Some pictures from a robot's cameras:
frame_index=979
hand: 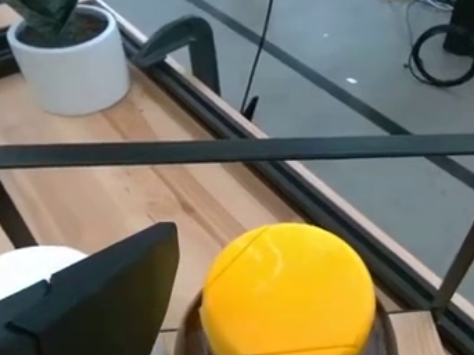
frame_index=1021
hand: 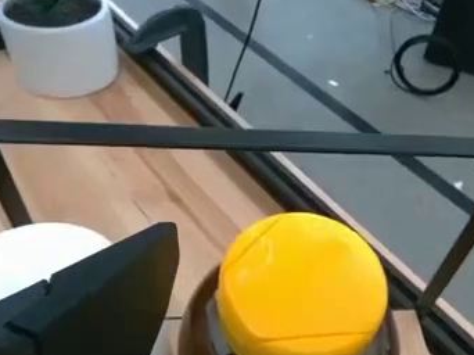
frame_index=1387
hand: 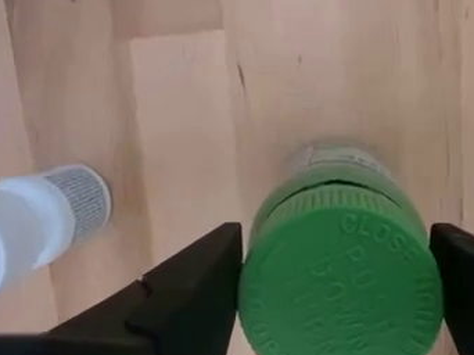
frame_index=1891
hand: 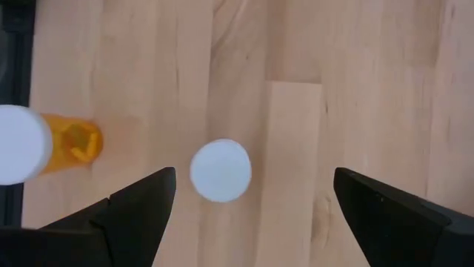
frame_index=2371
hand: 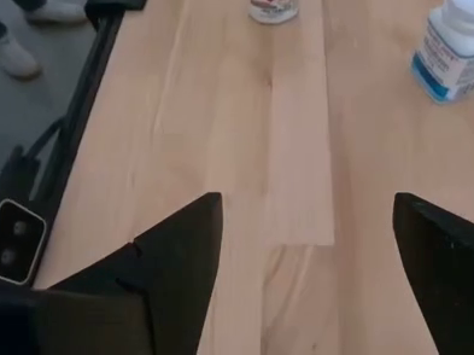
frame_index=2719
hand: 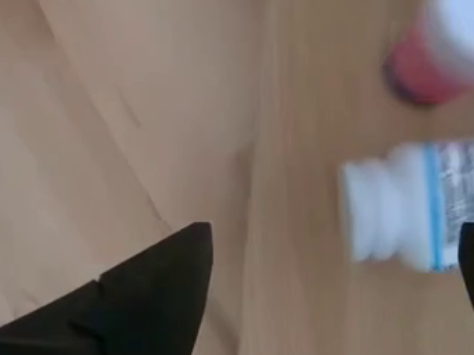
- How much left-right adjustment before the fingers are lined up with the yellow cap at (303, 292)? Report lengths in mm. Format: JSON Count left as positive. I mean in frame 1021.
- {"left_mm": 10}
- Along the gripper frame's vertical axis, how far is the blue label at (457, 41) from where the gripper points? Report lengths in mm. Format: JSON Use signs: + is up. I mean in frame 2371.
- {"up_mm": 26}
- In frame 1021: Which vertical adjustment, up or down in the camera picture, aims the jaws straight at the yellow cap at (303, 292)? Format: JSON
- {"result": "down"}
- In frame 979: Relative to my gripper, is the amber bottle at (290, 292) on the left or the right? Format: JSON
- {"result": "left"}
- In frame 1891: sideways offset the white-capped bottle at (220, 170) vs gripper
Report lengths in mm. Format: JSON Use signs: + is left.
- {"left_mm": 18}
